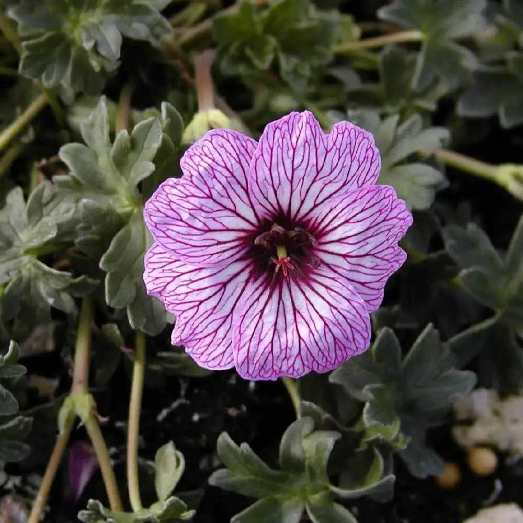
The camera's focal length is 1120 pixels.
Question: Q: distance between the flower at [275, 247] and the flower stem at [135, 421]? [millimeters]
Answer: ~28 millimeters

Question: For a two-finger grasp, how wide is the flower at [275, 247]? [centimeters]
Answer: ~2.9 centimeters

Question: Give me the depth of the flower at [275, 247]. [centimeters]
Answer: ~12.1 centimeters

